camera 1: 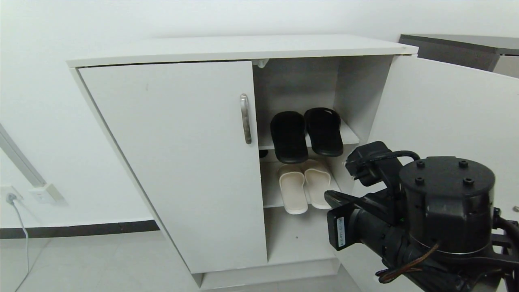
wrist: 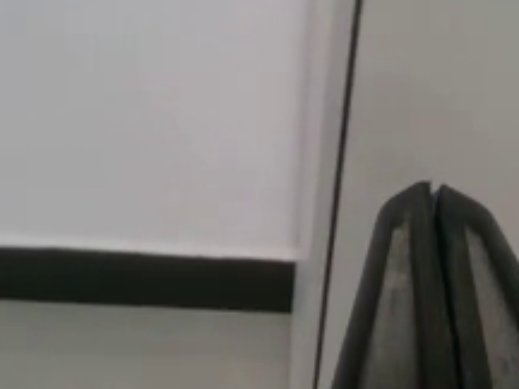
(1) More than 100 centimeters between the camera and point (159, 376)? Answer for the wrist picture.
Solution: No.
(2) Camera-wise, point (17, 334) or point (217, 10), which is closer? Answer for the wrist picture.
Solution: point (217, 10)
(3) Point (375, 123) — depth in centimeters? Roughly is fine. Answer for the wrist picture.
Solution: 35
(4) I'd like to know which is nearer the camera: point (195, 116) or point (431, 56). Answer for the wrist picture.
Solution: point (431, 56)
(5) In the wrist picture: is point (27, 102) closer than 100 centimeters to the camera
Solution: Yes.
